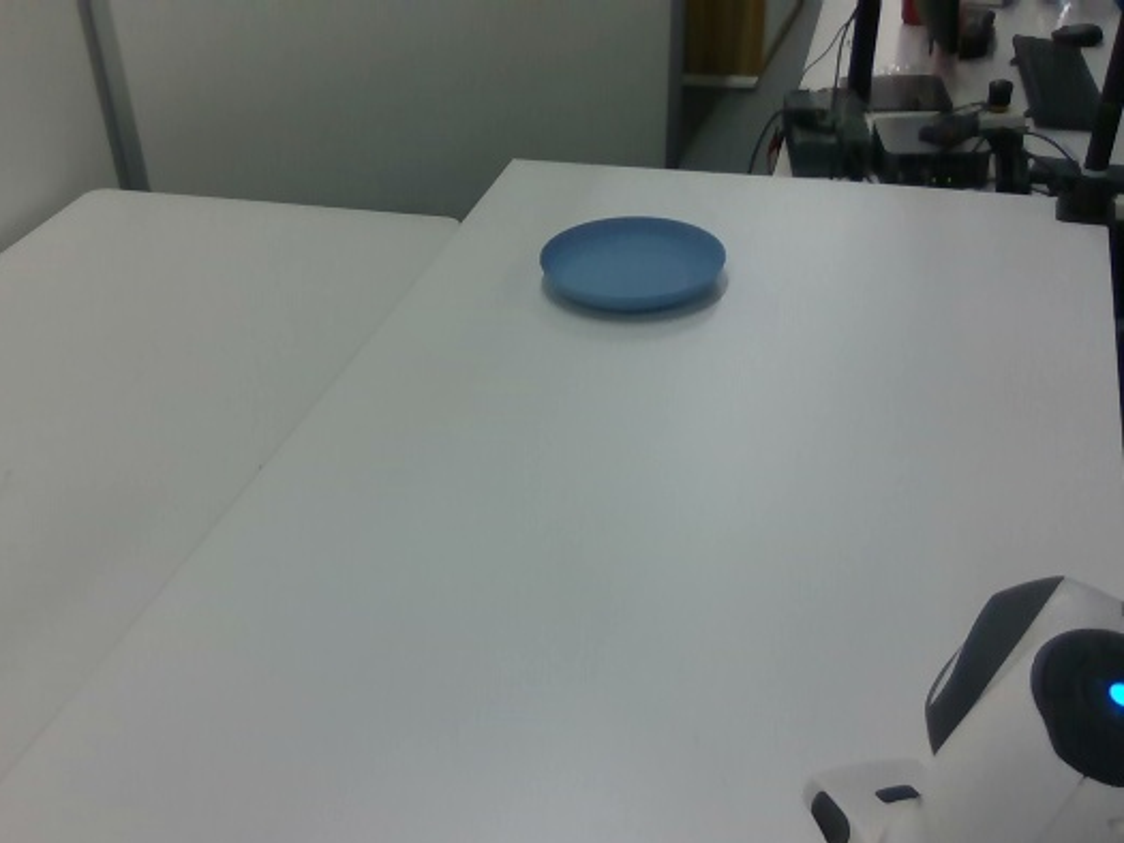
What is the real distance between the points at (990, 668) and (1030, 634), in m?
0.023
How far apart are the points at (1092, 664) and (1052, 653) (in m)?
0.015
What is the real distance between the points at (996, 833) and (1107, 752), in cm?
5.7
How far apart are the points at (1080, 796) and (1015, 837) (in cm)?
3.4
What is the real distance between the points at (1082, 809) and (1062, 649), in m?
0.063
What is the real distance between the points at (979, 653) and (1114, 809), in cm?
10.7
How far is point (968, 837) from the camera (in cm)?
53.7
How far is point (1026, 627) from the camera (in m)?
0.588
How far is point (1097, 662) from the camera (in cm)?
51.7
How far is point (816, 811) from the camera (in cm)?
65.8
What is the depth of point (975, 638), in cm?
59.9
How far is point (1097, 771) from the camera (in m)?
0.494
